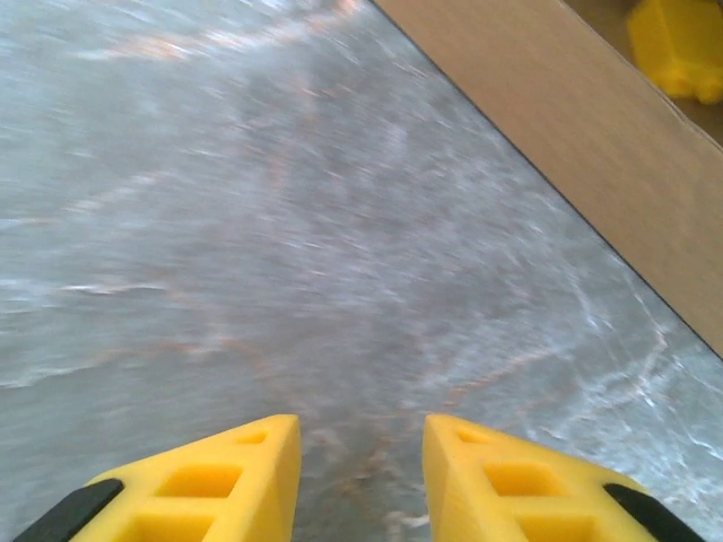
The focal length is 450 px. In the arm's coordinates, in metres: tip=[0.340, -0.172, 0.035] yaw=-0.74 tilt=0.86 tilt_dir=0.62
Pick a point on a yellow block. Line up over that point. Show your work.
Yellow block: at (676, 34)
Going straight down, the gripper lands at: (342, 439)
Error right in the image ≈ 0.128 m
Error up in the image ≈ 0.148 m
Image right, in the arm's axes = (cos(yaw), sin(yaw)) = (cos(-0.74), sin(-0.74)) = (0.738, -0.674)
Image up, in the arm's axes = (-sin(yaw), cos(yaw)) = (0.674, 0.738)
Move = error right · image right + error up · image up = 0.128 · (0.738, -0.674) + 0.148 · (0.674, 0.738) = (0.194, 0.023) m
New position = tip + move = (0.340, -0.172) + (0.194, 0.023) = (0.534, -0.149) m
Distance to move = √(0.194² + 0.023²) = 0.195 m
Already lined up (within 0.02 m)? 0.195 ≥ 0.02, so no
